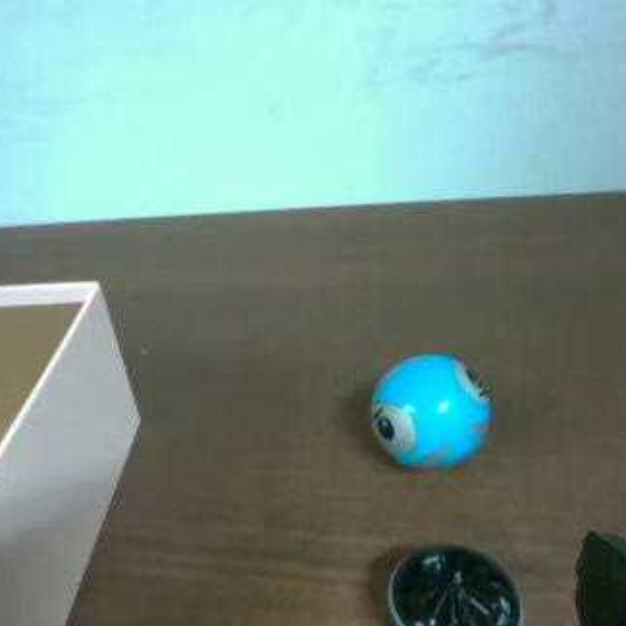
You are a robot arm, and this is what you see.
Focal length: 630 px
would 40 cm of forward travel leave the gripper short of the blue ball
No.

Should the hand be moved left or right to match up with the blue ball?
Right.

